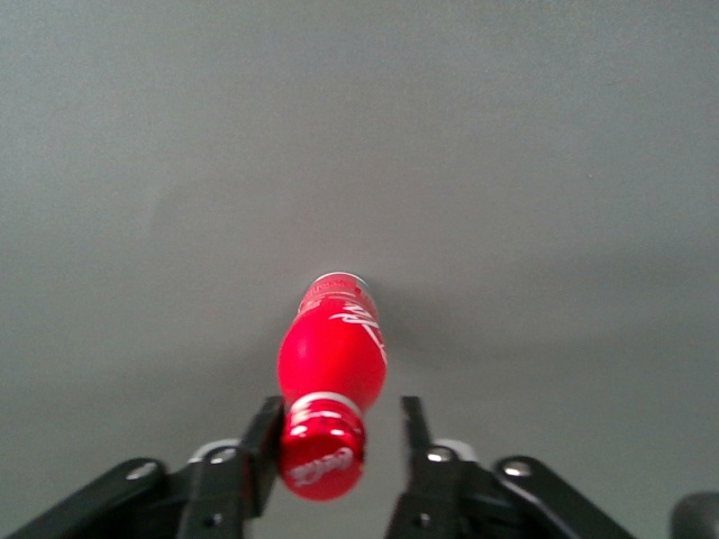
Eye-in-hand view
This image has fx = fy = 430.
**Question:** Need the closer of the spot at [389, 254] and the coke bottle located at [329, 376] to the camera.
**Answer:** the coke bottle located at [329, 376]

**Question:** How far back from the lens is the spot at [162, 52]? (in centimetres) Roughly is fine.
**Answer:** roughly 28 centimetres

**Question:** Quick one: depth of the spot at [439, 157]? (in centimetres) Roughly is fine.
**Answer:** roughly 30 centimetres

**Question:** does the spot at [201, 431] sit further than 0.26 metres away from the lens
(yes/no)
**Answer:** yes

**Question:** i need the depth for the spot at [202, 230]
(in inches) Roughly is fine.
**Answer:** roughly 12 inches

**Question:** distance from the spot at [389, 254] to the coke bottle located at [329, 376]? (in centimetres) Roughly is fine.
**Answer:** roughly 16 centimetres

